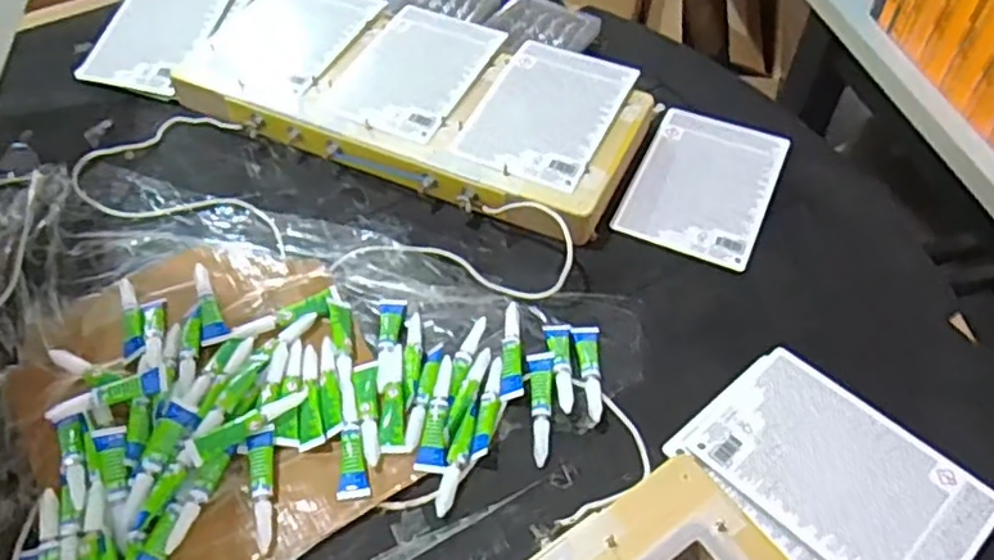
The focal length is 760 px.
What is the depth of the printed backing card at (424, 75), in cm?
70.7
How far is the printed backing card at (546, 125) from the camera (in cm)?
67.0
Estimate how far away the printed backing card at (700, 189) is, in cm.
66.8
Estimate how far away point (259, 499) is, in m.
0.478
